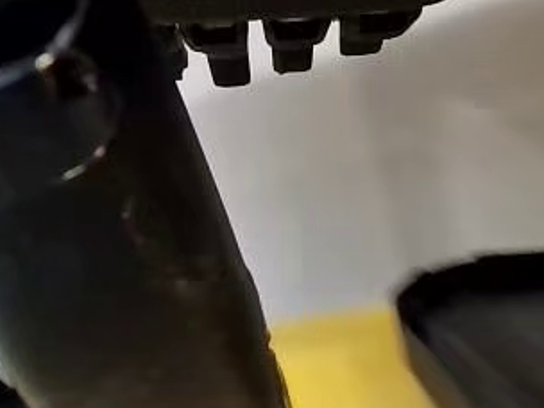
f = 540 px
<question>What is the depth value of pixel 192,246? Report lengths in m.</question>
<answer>It's about 0.063 m away.</answer>
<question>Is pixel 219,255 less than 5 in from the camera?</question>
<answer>yes</answer>
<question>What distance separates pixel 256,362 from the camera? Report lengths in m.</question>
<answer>Close to 0.076 m.</answer>
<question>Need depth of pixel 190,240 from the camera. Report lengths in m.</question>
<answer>Somewhere near 0.063 m.</answer>
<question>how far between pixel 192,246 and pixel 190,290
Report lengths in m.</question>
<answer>0.006 m</answer>
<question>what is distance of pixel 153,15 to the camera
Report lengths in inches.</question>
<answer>About 2.6 in.</answer>
